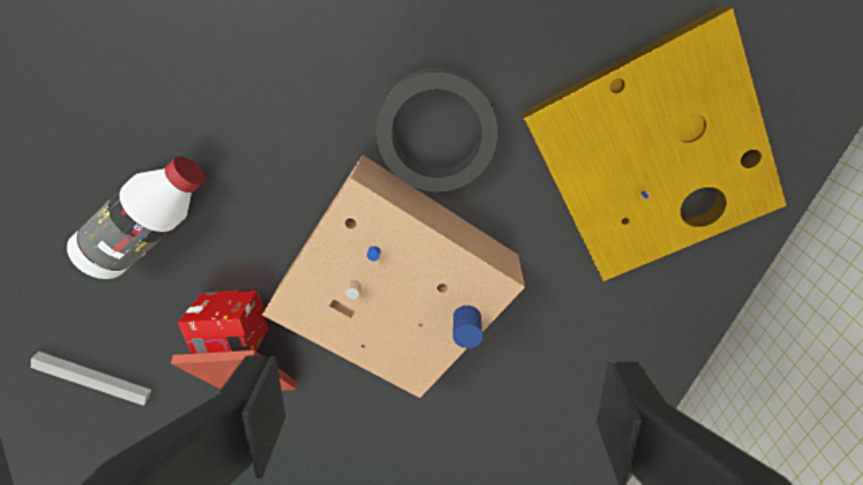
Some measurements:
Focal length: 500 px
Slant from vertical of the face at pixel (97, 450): 90 degrees
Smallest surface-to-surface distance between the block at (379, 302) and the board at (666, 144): 6.3 centimeters
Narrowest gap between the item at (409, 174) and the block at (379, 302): 0.9 centimeters
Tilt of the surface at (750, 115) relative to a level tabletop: 0 degrees
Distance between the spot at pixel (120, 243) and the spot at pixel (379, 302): 23.8 centimeters
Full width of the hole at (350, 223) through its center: 1.0 centimeters
